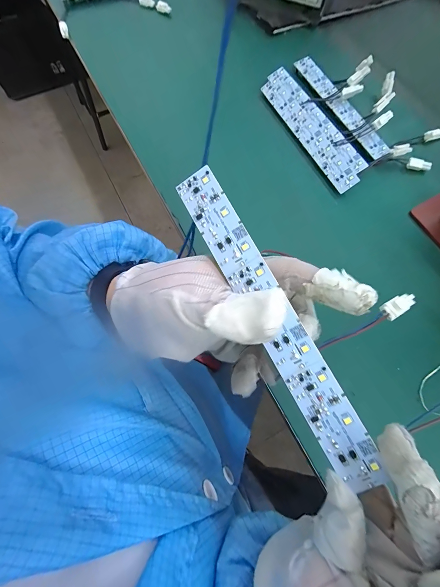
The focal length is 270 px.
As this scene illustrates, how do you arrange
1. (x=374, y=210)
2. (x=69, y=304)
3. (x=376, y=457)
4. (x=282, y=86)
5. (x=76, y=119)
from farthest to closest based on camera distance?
(x=76, y=119) > (x=282, y=86) > (x=374, y=210) > (x=69, y=304) > (x=376, y=457)

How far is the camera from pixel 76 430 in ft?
0.575

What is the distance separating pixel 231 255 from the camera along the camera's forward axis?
0.158 m

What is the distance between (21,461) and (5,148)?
1.787 metres

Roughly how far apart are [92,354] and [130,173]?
4.586ft

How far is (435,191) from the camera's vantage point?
330 millimetres

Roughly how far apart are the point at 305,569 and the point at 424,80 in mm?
612

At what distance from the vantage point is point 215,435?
0.369 metres

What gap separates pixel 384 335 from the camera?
271mm

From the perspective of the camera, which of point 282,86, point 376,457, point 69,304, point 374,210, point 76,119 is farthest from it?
point 76,119

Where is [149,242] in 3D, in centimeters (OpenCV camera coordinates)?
(-5.8, -4.2, 22.5)

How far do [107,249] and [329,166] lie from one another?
27.4 cm

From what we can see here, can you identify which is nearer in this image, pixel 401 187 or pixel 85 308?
pixel 85 308

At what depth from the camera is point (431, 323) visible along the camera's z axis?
0.269 metres

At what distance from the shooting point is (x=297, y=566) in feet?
0.448

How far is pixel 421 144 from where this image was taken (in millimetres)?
347

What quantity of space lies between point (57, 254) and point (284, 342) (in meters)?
0.158

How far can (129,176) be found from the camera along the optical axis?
54.92 inches

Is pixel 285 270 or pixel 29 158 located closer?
pixel 285 270

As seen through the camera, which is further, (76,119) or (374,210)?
(76,119)

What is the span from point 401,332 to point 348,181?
0.178 m

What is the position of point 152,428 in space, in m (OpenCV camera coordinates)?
(-0.052, 0.105, 0.213)

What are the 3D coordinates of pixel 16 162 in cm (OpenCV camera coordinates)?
(-107.0, -68.9, 143.9)
